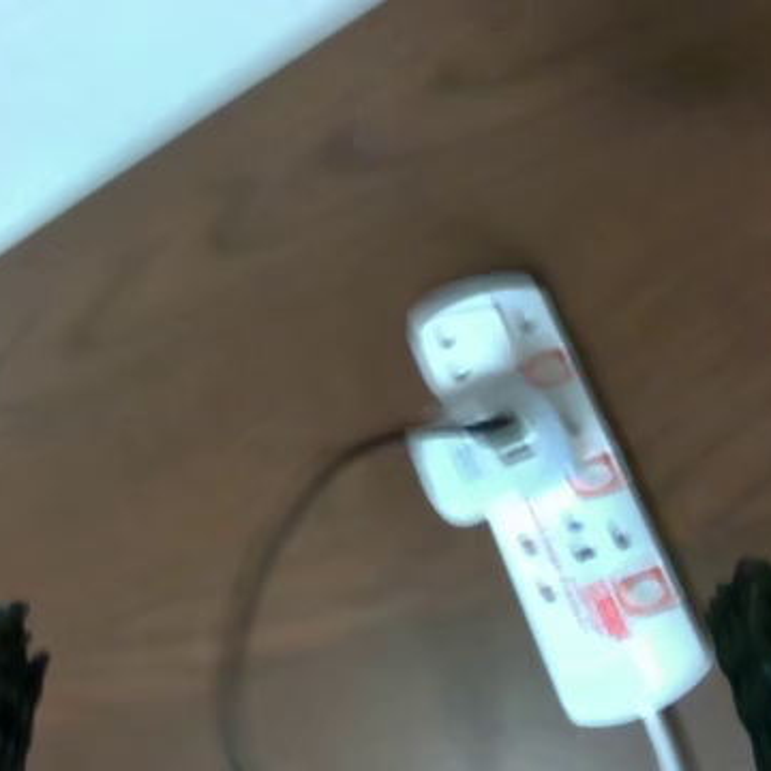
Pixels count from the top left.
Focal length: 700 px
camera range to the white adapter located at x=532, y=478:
29.8cm
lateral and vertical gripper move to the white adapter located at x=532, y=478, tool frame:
7.8cm to the right, 9.0cm down
